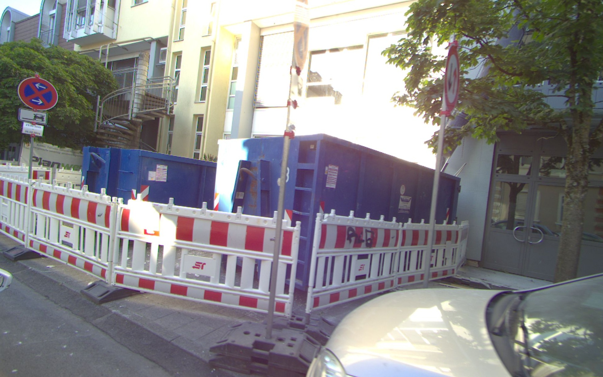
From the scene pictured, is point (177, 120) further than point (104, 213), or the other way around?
point (177, 120)

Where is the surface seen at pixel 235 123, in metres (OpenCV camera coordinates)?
(-2.73, -2.83, 12.50)

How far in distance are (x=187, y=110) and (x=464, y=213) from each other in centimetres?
1171

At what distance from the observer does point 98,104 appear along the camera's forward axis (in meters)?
11.0

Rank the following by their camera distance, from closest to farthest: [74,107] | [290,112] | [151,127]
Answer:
[290,112]
[74,107]
[151,127]

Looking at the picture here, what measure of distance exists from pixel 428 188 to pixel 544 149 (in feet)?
12.2

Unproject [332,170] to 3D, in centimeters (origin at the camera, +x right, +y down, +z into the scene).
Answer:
(39, -33, 408)

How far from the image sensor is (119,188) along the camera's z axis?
18.4ft

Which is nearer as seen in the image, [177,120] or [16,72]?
[16,72]

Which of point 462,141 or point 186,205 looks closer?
point 462,141

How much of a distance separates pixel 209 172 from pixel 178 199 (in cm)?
89

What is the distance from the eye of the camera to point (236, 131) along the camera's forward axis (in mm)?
12488

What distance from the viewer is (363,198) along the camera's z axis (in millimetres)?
4654

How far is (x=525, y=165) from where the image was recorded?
11.8 meters

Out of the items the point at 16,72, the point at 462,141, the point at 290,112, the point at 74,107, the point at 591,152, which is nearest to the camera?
the point at 290,112

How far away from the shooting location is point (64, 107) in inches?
403

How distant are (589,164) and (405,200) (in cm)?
251

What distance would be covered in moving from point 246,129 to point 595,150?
10.9 meters

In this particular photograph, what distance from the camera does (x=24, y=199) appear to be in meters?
4.70

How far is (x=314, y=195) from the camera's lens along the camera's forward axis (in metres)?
3.86

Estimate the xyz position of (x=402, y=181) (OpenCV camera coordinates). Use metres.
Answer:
(1.77, -0.26, 5.50)

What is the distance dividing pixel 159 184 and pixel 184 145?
877 centimetres

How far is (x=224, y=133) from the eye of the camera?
13.8 meters
